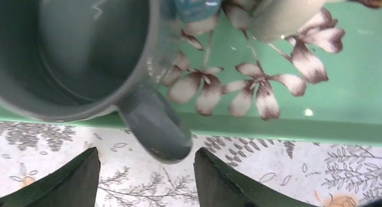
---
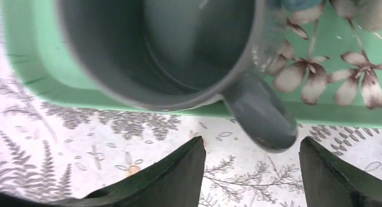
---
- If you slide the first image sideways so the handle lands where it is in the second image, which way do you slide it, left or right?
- right
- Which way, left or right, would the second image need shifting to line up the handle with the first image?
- left
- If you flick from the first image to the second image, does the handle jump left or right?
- right
